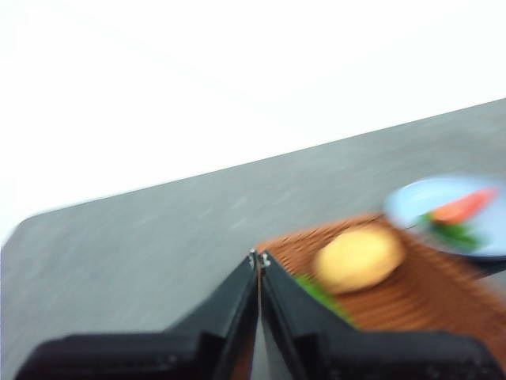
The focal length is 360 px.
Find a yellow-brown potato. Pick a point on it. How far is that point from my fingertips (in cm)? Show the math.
Where the fingertips would meet: pixel (258, 263), depth: about 13.3 cm
Yellow-brown potato: pixel (358, 258), depth: about 37.9 cm
Forward = object depth - fingertip depth = 37.9 - 13.3 = 24.6 cm
Right of the fingertips: about 10.5 cm
Down from the fingertips: about 4.5 cm
Total distance = sqrt(forward^2 + right^2 + down^2) = sqrt(24.6^2 + 10.5^2 + 4.5^2) = 27.1 cm
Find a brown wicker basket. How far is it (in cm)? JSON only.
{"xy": [411, 293], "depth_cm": 39.1}
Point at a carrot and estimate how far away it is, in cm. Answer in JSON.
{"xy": [462, 207], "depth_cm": 51.2}
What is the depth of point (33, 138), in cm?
66.9
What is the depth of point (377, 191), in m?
0.612
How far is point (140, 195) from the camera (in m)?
0.743
